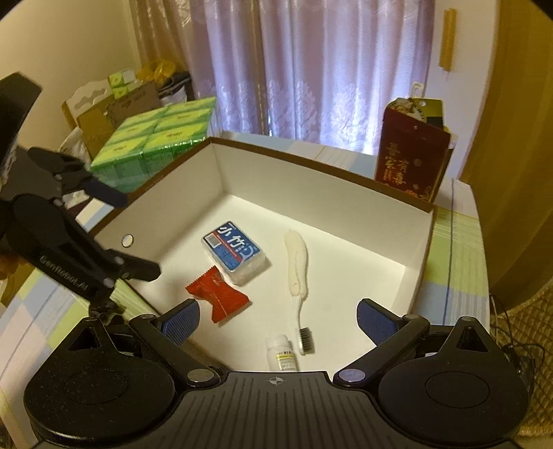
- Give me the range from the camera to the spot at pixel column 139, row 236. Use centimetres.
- I'd say 33.2 centimetres.
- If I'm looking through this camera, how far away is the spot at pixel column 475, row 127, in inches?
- It's roughly 14.3 inches from the lens.
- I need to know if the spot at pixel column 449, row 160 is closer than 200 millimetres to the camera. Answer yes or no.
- no
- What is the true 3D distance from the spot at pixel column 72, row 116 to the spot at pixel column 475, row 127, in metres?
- I'd say 1.676 metres.
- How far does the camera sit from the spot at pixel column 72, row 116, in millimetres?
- Looks like 956 millimetres.
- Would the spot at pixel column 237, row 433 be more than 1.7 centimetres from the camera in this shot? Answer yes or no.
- yes
